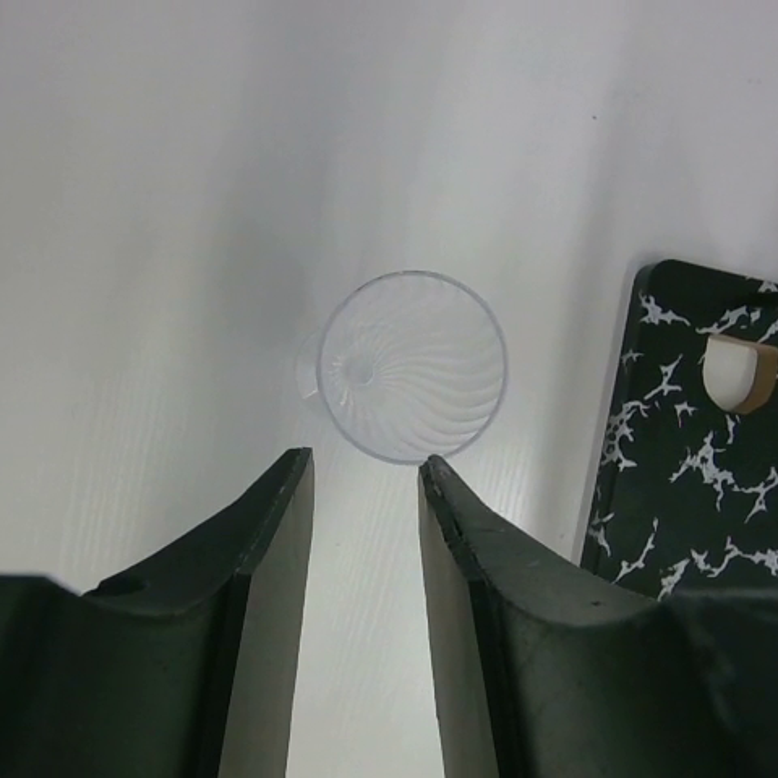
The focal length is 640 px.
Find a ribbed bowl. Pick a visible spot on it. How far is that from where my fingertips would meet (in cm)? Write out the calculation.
Where the fingertips would meet: at (362, 471), depth ≈ 14.9 cm
Ribbed bowl: at (412, 347), depth ≈ 19.1 cm
Forward = object depth - fingertip depth = 19.1 - 14.9 = 4.2 cm
Right of the fingertips ≈ 1.5 cm
Down from the fingertips ≈ -3.2 cm
Straight-line distance = √(forward² + right² + down²) = √(4.2² + 1.5² + (-3.2)²) = 5.5 cm
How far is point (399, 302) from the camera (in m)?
0.181
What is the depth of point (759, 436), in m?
0.393
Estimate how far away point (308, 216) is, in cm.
37.5
